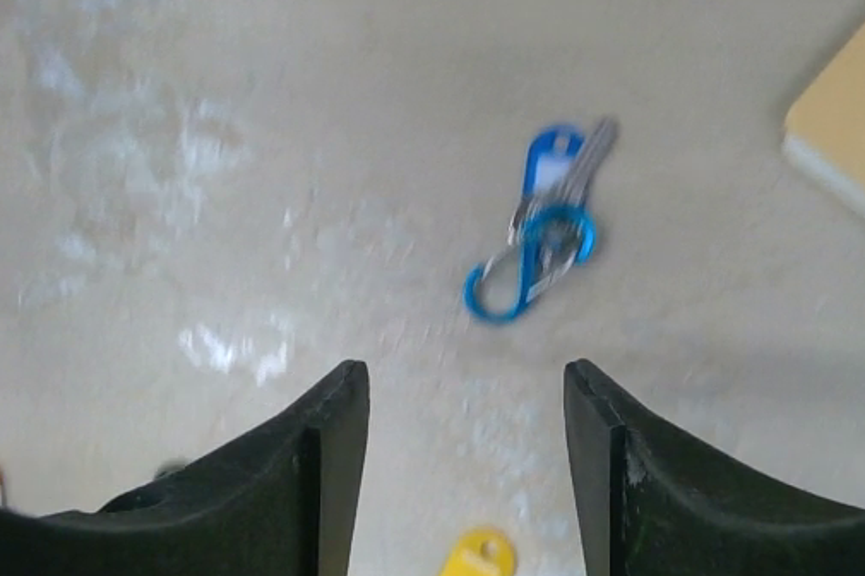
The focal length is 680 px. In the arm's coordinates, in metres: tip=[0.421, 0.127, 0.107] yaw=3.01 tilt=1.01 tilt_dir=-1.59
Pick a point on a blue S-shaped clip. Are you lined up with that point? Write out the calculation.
Blue S-shaped clip: pixel (536, 216)
Going straight down, the gripper lands at: (513, 373)
Error right in the image ≈ 0.010 m
Error up in the image ≈ 0.053 m
Image right, in the arm's axes = (cos(yaw), sin(yaw)) = (cos(3.01), sin(3.01)) = (-0.991, 0.131)
Image up, in the arm's axes = (-sin(yaw), cos(yaw)) = (-0.131, -0.991)
Move = error right × image right + error up × image up = 0.010 × (-0.991, 0.131) + 0.053 × (-0.131, -0.991) = (-0.017, -0.051) m
Target = tip + move = (0.421, 0.127) + (-0.017, -0.051) = (0.404, 0.076) m
Distance to move = √((-0.017)² + (-0.051)²) = 0.054 m
Lined up (within 0.02 m)? 0.054 ≥ 0.02, so no
